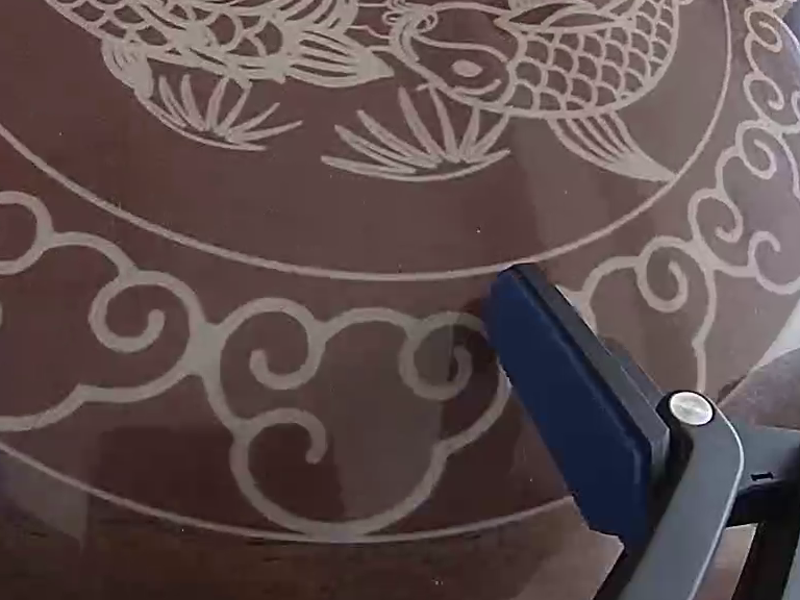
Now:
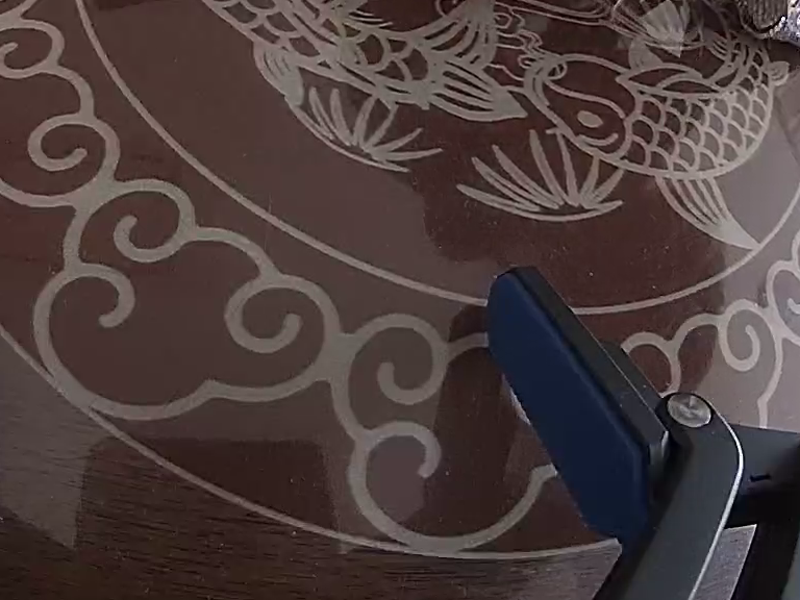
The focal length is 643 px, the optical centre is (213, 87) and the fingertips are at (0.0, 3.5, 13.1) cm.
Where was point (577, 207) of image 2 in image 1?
[458, 163]
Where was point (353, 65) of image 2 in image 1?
[203, 47]
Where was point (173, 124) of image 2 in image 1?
[25, 134]
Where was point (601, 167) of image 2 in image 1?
[483, 117]
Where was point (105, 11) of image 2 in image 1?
out of view
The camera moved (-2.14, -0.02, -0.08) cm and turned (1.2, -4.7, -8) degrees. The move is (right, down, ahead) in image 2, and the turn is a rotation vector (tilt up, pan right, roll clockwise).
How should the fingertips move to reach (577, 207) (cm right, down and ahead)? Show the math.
Same point in image 1: (458, 163)
Lens distortion: too large to triangulate
Estimated depth ≈ 12.3 cm
Right of the camera ≈ 8.0 cm
Down from the camera ≈ 2.6 cm
Offset = (right, down, depth) - fingertips = (8.0, 2.6, 12.3) - (0.0, 3.5, 13.1) = (8.0, -0.9, -0.8) cm
Would the fingertips close on that exact spot? no
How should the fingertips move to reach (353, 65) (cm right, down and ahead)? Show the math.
Same point in image 1: (203, 47)
Lens distortion: small
Corrected for the turn = (203, 47) rotated by (-1.2, 4.7, 8) degrees = (260, 63)
Disparity in x = 260 - 353 = -93 px
Pixels from centre = 260 - 213 = 47 px
Depth = (focal length × move right - pixels from centre × move ahead) / disparity = (643 × (-2.14) - 47 × (-0.08)) / (-93) = (-1376.02 - (-3.76)) / (-93) = -1372.26 / (-93) = 14.8 cm
Right of the camera = (x - centre x) × depth / focal length = (353 - 213) × 14.8 / 643 = 3.2 cm
Down from the camera = (y - centre y) × depth / focal length = (65 - 87) × 14.8 / 643 = -0.5 cm
Offset = (right, down, depth) - fingertips = (3.2, -0.5, 14.8) - (0.0, 3.5, 13.1) = (3.2, -4.0, 1.7) cm
Would the fingertips close on that exact spot? no
